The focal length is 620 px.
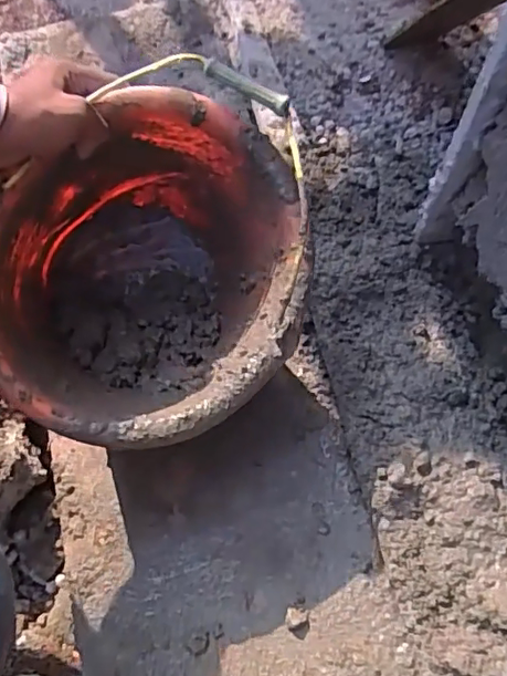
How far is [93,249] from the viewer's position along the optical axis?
68.5cm

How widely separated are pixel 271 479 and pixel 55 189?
0.35 metres

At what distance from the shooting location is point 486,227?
596mm

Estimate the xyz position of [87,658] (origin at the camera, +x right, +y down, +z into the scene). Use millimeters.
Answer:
(-152, 294, 570)

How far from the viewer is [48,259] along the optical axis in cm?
63.7

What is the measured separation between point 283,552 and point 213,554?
68 millimetres

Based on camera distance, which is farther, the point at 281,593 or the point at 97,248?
the point at 97,248

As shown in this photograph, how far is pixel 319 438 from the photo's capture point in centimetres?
65.6

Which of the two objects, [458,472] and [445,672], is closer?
[445,672]

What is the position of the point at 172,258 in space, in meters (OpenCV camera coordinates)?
(-0.092, -0.091, 0.707)

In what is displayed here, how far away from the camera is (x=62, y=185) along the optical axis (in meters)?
0.56

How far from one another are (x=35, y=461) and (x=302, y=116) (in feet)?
1.88

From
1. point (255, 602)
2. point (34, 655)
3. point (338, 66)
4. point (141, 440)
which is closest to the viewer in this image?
point (141, 440)

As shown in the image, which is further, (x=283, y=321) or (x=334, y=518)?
(x=334, y=518)

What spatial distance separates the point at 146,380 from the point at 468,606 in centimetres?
36.0

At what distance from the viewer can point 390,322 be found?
2.228 feet

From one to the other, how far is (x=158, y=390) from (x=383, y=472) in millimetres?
231

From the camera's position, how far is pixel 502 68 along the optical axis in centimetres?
50.3

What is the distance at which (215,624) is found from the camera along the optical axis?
1.912 ft

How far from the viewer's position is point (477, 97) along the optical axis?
0.54m

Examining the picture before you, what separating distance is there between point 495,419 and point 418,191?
302 mm

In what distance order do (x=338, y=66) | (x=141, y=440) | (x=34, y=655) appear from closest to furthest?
(x=141, y=440), (x=34, y=655), (x=338, y=66)

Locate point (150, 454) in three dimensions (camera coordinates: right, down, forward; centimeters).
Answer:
(-10.8, 12.2, 65.1)
